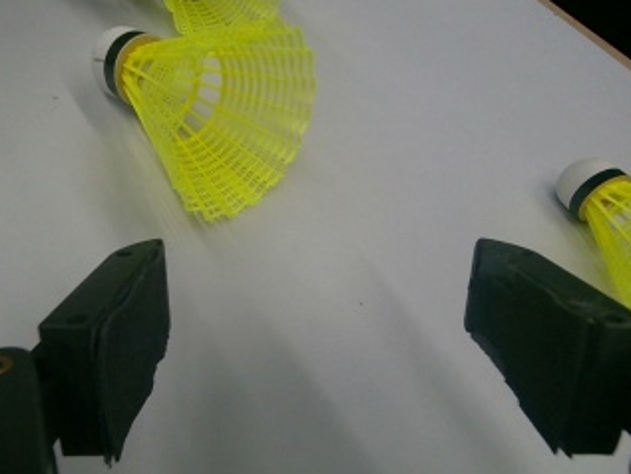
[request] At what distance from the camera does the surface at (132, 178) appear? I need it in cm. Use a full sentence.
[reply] From the lens, the surface at (132, 178) is about 14.7 centimetres away.
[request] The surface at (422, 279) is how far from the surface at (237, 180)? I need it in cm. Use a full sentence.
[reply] The segment joining the surface at (237, 180) and the surface at (422, 279) has a length of 7.9 centimetres.
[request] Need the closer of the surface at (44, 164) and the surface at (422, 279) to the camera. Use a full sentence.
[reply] Of the surface at (422, 279) and the surface at (44, 164), the one nearer the lens is the surface at (44, 164).
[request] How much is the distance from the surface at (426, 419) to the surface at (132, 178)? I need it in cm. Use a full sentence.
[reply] The surface at (426, 419) and the surface at (132, 178) are 12.5 centimetres apart.
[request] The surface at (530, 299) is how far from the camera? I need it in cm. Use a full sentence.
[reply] The camera is separated from the surface at (530, 299) by 8.0 centimetres.
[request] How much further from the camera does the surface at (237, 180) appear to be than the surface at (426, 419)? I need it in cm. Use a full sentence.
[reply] The extra depth of the surface at (237, 180) over the surface at (426, 419) is 2.4 centimetres.
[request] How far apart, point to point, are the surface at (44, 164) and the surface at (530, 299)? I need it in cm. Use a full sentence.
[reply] Between the surface at (44, 164) and the surface at (530, 299), the distance is 14.6 centimetres.
